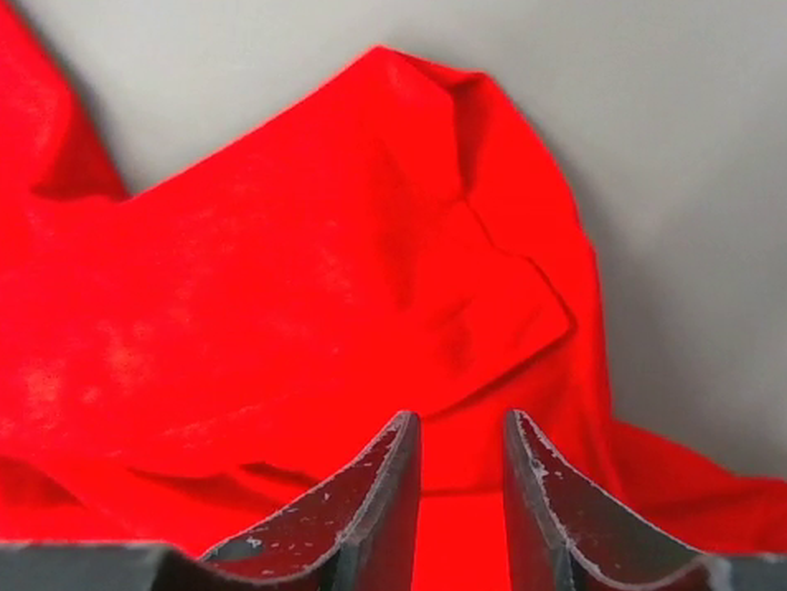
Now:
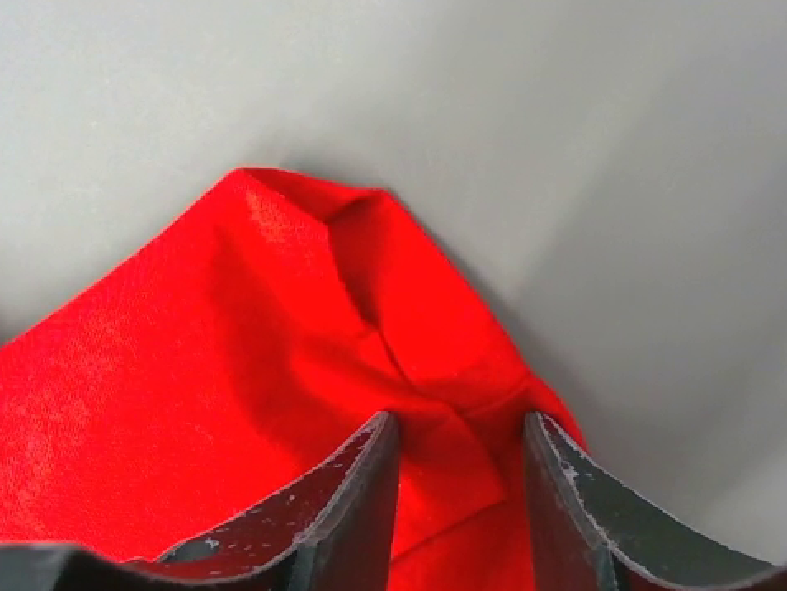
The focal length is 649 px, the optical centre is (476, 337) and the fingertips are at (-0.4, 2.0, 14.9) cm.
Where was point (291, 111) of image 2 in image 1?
[414, 4]
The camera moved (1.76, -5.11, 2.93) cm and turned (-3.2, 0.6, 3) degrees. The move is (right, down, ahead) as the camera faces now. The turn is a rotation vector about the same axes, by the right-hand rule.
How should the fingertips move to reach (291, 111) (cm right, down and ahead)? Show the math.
Same point in image 1: (414, 4)
Lens distortion: small
With the camera's turn undone = (414, 4) rotated by (3.2, -0.6, -3) degrees = (386, -40)
Shift in y = -40 − 111 = -151 px
Pixels from centre = -40 − 337 = -377 px
Depth = (focal length × move down − pixels from centre × move ahead) ÷ shift = (649 × (-5.11) − (-377) × 2.93) ÷ (-151) = (-3316.39 − (-1104.61)) ÷ (-151) = -2211.78 ÷ (-151) = 14.6 cm
Right of the camera = (x − centre x) × depth ÷ focal length = (291 − 476) × 14.6 ÷ 649 = -4.2 cm
Down from the camera = (y − centre y) × depth ÷ focal length = (111 − 337) × 14.6 ÷ 649 = -5.1 cm
From the fingertips = (right, down, depth) − fingertips = (-4.2, -5.1, 14.6) − (-0.4, 2.0, 14.9) = (-3.8, -7.1, -0.3) cm
Between the fingers? no
